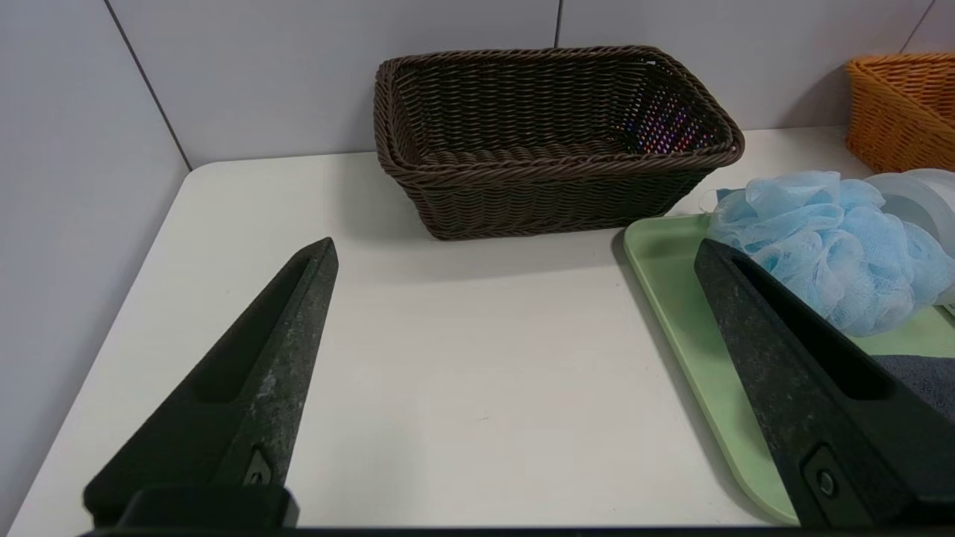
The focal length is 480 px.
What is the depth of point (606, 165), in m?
0.358
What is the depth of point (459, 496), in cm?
28.9
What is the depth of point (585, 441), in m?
0.311
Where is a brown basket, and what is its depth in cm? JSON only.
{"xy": [545, 140], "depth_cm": 54.3}
